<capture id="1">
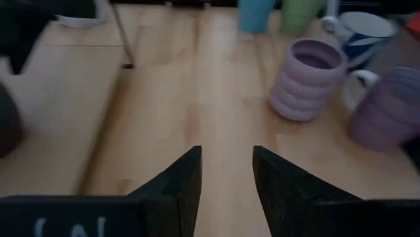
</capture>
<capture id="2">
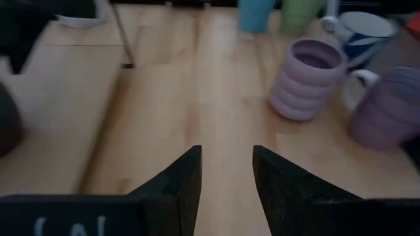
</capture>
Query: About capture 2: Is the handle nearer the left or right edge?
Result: right
